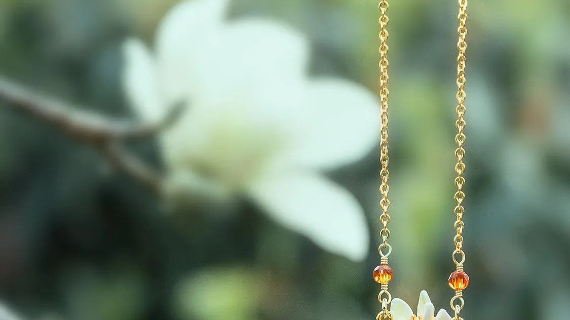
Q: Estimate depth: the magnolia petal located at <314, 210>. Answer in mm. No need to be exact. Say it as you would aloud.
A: Three hundred sixty-eight millimetres.
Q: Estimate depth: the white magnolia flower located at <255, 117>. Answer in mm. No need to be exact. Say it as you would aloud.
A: Three hundred seventy-four millimetres.
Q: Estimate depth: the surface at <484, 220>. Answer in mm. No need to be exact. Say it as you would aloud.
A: Four hundred eighty-three millimetres.
